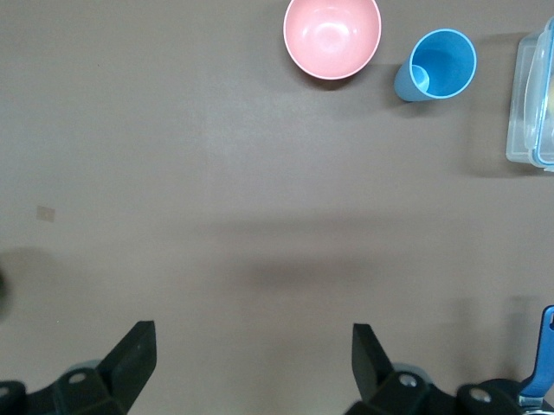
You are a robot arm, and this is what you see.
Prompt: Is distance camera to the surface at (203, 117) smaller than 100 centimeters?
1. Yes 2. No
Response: 1

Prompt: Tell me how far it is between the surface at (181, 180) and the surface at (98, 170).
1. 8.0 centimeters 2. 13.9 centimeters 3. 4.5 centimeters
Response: 2

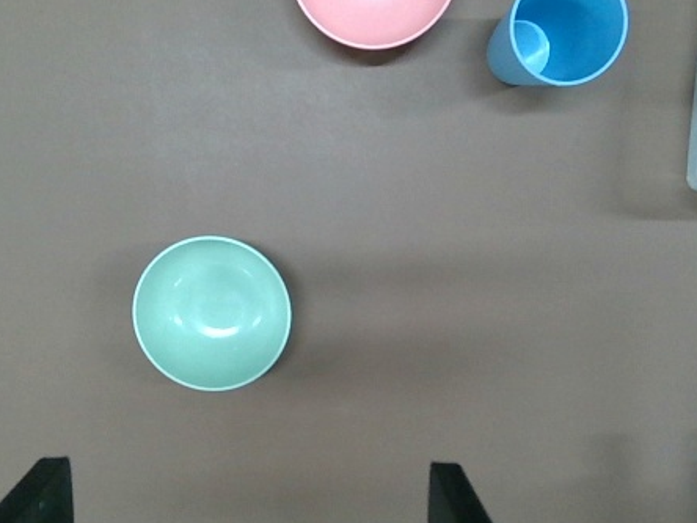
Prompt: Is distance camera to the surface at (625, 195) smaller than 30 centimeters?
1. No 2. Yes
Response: 1

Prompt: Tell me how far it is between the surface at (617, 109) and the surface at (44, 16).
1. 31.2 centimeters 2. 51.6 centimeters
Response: 2

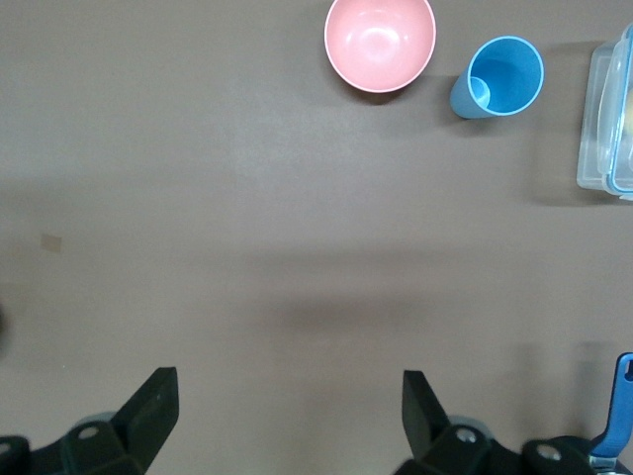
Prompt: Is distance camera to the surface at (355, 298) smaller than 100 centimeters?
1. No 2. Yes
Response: 2

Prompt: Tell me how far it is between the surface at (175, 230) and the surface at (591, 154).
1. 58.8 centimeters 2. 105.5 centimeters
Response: 1

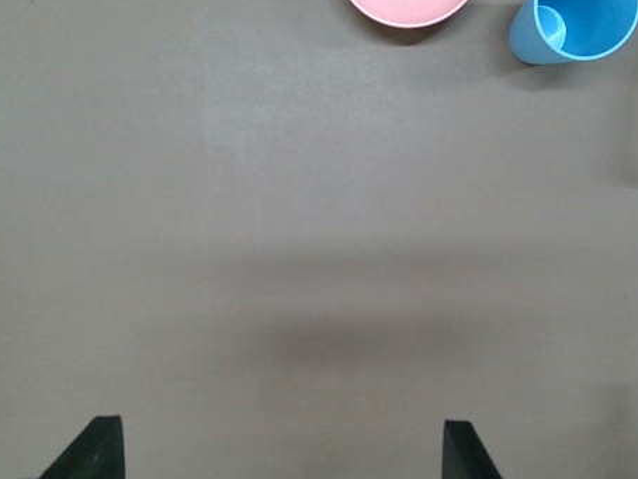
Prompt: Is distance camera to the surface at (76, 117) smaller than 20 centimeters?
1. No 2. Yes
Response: 1

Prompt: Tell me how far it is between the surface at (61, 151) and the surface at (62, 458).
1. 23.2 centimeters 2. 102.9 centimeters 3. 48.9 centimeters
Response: 3

